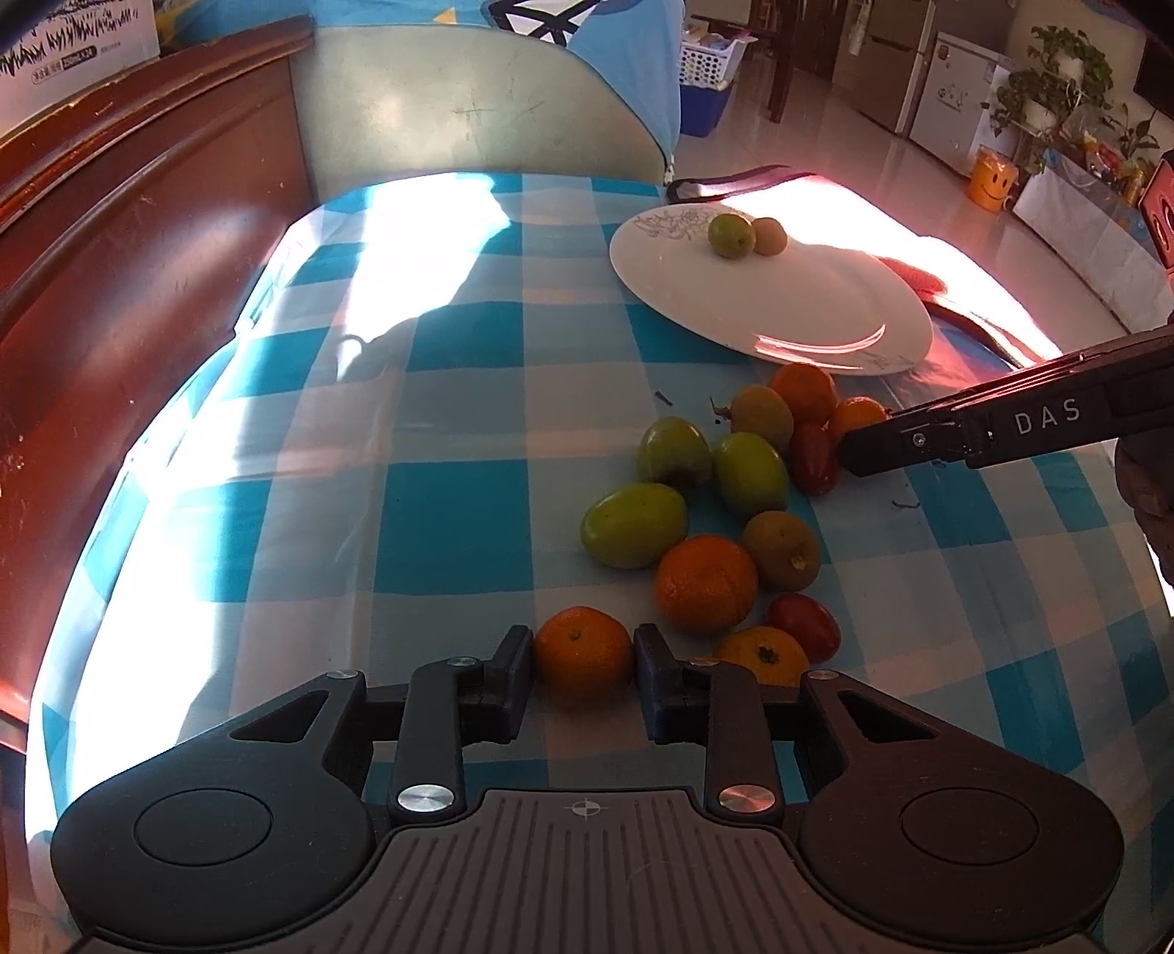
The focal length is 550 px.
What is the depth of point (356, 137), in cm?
34.9
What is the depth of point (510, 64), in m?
0.318
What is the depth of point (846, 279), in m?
0.317
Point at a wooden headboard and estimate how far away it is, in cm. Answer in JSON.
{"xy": [189, 220], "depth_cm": 20.9}
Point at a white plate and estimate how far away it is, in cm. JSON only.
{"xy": [825, 306], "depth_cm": 29.4}
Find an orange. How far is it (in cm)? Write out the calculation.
Position in the image: (706, 581)
Opposite edges: (706, 535), (706, 635)
Apparent size = 635 - 535 = 100 px
True size ≈ 3.1 cm
Depth = focal length * true size / apparent size = 550 * 3.1 / 100 = 17.1 cm
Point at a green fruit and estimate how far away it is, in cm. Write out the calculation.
Position in the image: (637, 521)
Opposite edges: (587, 550), (684, 502)
Apparent size = sqrt((684 - 587)^2 + (550 - 502)^2) = 108 px
True size ≈ 3.6 cm
Depth = focal length * true size / apparent size = 550 * 3.6 / 108 = 18.3 cm
